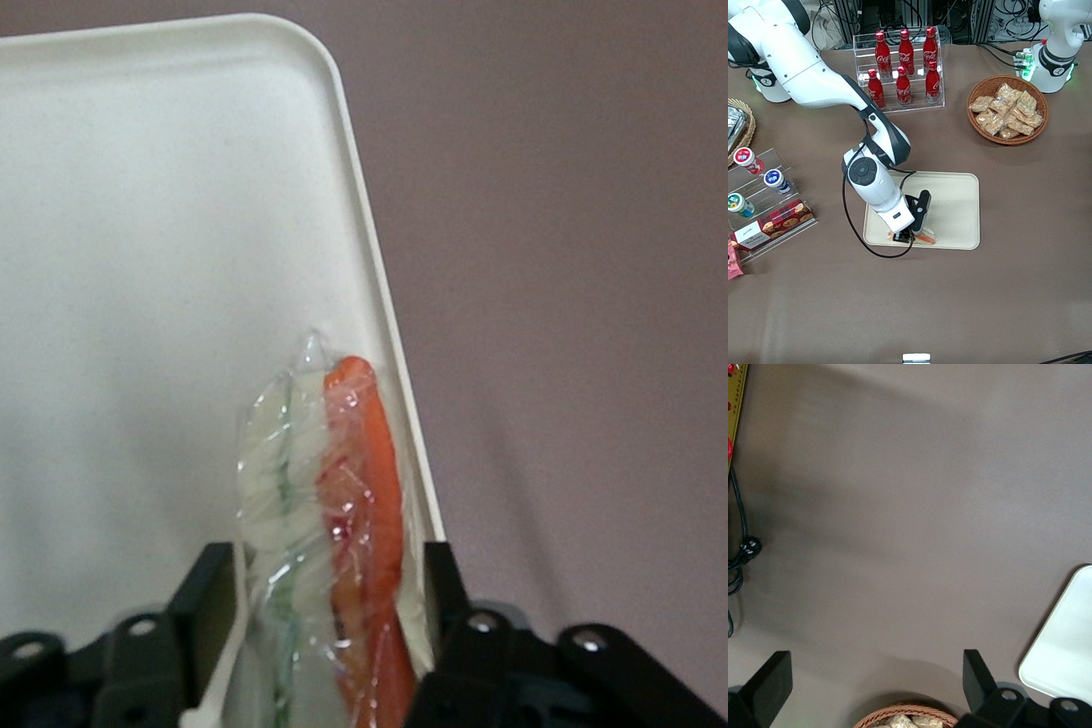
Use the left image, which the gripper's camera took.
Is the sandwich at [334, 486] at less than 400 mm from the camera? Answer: Yes
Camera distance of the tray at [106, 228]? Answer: 223 mm
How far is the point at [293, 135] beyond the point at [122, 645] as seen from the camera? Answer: 138 mm
